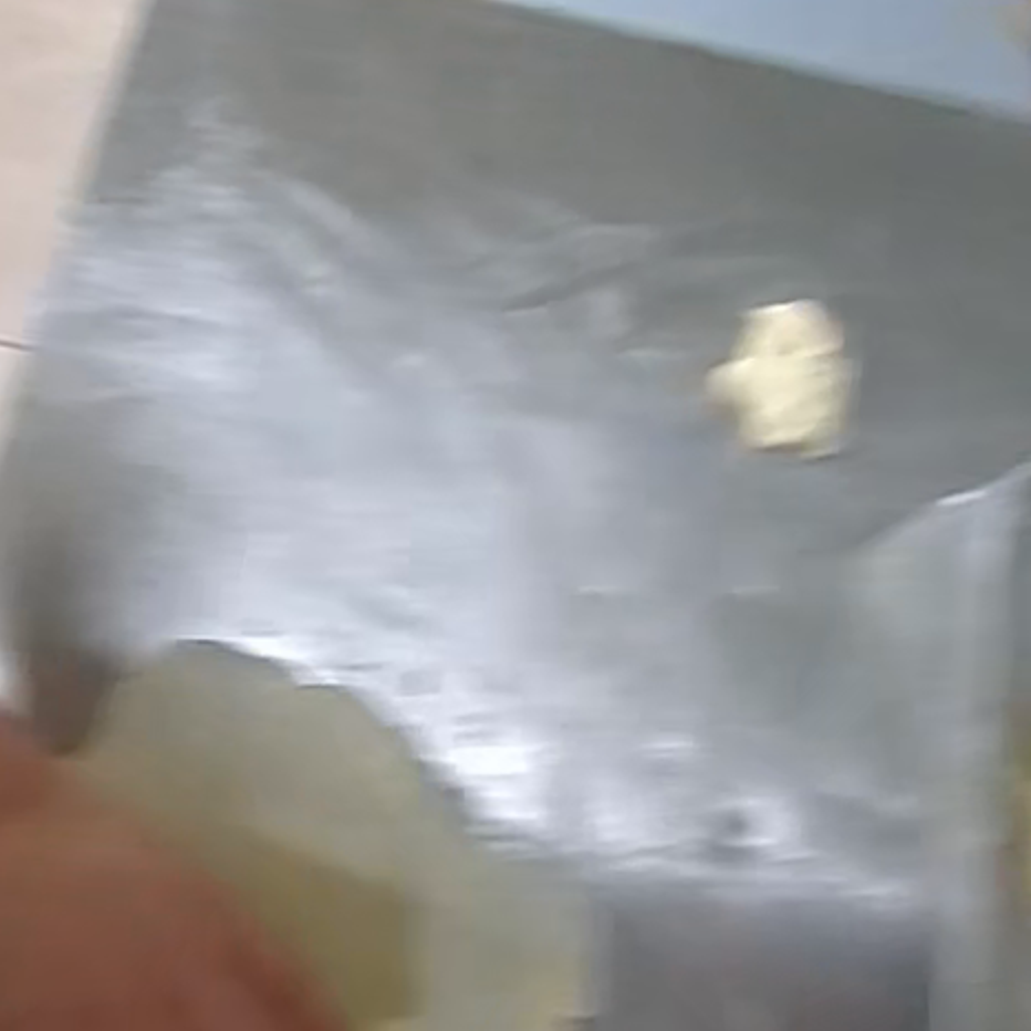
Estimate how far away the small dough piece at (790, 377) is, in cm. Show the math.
Edge pixels: (800, 299), (800, 456)
True size ~ 5.2 cm
Apparent size = 456 - 299 = 157 px
Focal length ~ 1480 px
Depth = focal length * true size / apparent size = 1480 * 5.2 / 157 = 49.0 cm
